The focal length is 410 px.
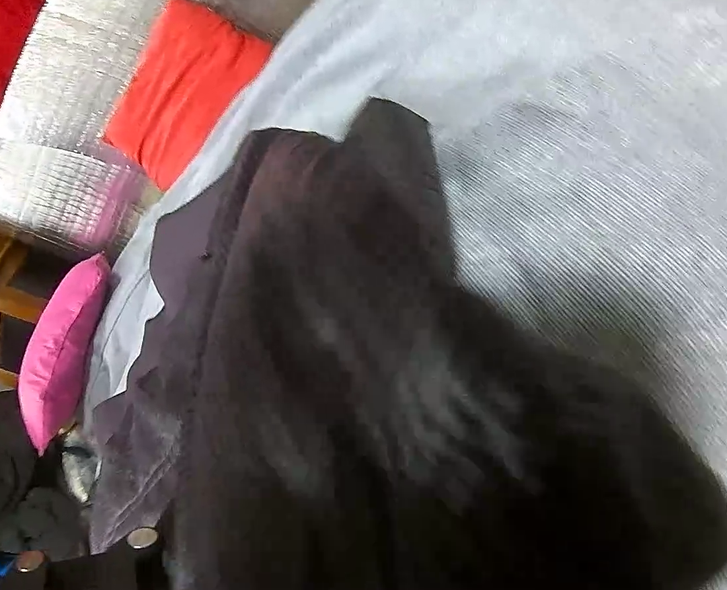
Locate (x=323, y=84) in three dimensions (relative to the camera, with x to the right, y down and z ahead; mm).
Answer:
(-28, -167, 289)

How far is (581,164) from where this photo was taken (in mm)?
117

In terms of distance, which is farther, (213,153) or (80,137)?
(80,137)

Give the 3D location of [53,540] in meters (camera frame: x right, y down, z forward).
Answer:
(-0.625, 0.476, 0.524)

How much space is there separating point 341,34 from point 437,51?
13.9 centimetres

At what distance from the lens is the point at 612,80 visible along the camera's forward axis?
0.11m

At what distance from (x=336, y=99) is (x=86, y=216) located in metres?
1.00

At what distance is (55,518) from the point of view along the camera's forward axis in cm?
54.9

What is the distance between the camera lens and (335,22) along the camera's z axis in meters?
0.30

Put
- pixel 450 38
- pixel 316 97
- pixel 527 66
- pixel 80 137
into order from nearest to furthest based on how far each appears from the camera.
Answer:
pixel 527 66 → pixel 450 38 → pixel 316 97 → pixel 80 137

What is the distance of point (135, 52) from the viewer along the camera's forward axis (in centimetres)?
70.9

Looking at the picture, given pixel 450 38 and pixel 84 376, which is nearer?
pixel 450 38

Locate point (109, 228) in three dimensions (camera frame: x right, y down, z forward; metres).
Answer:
(-0.716, -0.212, 0.987)

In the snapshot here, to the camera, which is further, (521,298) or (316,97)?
(316,97)

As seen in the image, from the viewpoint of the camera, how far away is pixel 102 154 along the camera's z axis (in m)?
0.84

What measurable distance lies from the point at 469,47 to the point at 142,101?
826mm

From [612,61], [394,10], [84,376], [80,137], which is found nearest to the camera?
[612,61]

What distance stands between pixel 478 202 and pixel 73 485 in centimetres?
94.0

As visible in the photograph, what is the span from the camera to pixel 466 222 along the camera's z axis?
0.15 meters

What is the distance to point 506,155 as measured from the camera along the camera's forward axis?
142mm

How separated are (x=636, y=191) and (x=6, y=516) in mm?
1010

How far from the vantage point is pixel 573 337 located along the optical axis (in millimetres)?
103

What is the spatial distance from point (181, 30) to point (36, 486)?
3.378 feet
